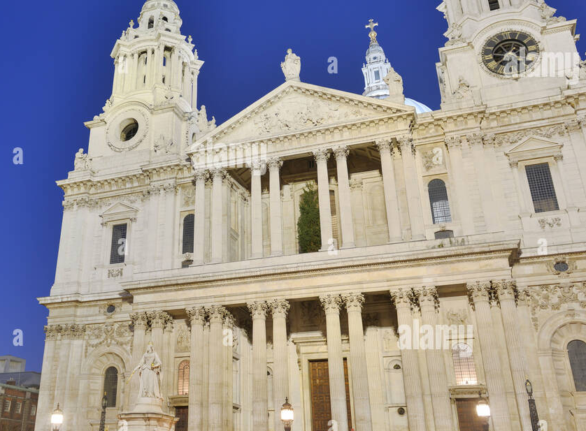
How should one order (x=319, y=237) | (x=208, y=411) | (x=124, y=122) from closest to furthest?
1. (x=208, y=411)
2. (x=319, y=237)
3. (x=124, y=122)

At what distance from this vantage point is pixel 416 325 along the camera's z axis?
32566 mm

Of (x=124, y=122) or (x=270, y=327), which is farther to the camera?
(x=124, y=122)

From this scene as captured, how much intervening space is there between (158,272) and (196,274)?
312 cm

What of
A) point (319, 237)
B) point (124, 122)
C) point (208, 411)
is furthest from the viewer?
point (124, 122)

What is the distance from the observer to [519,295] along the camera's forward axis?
34600 mm

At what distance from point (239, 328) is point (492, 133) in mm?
19775

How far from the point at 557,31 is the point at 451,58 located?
675 cm

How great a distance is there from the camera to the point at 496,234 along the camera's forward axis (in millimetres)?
34482

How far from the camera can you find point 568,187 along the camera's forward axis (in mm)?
36703

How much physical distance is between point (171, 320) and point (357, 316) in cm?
1171

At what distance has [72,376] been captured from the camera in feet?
132

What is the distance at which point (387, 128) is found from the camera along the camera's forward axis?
3839cm

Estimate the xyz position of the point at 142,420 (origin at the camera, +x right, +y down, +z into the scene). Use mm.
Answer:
(-5844, 7929, 23270)

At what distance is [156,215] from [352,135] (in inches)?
589

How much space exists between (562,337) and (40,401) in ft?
104

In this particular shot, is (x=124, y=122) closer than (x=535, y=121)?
No

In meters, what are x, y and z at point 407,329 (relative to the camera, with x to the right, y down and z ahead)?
(5.83, 5.86, 32.35)

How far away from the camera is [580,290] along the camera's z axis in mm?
34442

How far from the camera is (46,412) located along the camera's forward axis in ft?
127

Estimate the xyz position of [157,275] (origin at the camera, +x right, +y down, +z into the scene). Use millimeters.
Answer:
(-8533, 3796, 37600)

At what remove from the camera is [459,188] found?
3729 centimetres

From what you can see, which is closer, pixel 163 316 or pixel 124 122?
pixel 163 316
